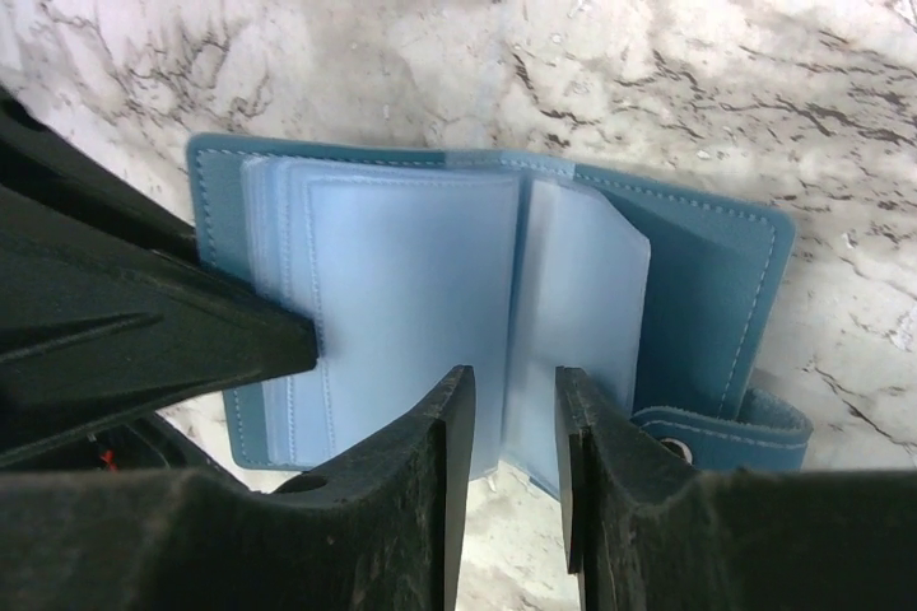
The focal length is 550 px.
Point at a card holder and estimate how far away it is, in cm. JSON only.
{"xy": [707, 242], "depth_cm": 12.5}
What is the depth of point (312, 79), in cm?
19.0
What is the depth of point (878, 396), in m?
0.128
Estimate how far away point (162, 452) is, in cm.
33.1
